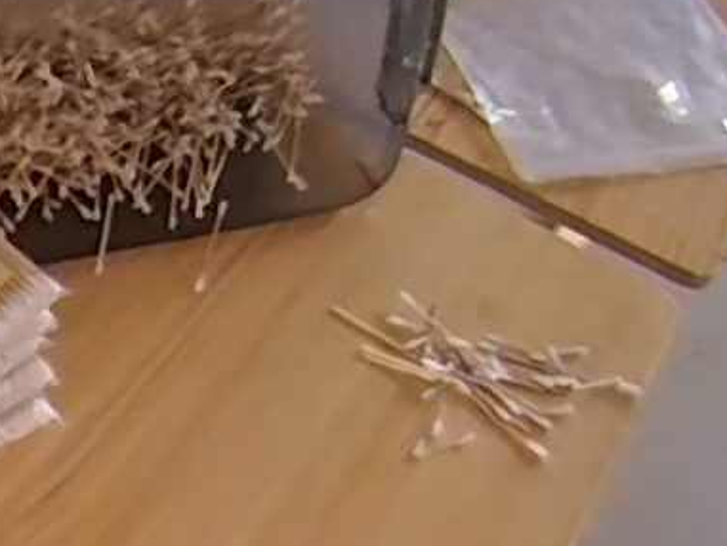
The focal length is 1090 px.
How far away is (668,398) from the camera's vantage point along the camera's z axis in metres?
1.790

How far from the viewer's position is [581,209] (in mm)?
881

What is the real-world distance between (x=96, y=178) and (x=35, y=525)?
10.05 inches

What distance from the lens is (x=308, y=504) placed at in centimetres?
66.6

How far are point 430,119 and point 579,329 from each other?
0.745 ft

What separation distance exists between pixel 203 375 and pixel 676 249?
0.398 metres

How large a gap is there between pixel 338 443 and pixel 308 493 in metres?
0.037

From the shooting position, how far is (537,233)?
2.700 ft

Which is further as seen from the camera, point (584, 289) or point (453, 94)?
point (453, 94)

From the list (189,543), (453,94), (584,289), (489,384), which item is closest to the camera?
(189,543)

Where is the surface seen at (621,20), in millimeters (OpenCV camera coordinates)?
(253, -249, 1067)

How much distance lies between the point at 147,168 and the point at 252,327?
0.479 feet

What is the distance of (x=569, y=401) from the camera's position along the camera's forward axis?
2.434 ft

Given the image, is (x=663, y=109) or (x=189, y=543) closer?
(x=189, y=543)

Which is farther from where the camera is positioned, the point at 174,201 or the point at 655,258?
the point at 655,258

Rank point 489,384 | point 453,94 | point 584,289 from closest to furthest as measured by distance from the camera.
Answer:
point 489,384 → point 584,289 → point 453,94

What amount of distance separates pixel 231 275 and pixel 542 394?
0.226 m

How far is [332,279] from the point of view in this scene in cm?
77.7

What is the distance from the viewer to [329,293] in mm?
770

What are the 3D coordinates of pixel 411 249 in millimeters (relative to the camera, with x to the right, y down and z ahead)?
(34, -18, 791)

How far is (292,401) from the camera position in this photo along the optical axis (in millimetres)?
703

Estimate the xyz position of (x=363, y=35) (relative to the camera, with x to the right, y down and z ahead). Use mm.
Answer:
(0, -192, 864)

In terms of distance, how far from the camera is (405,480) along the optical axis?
678mm
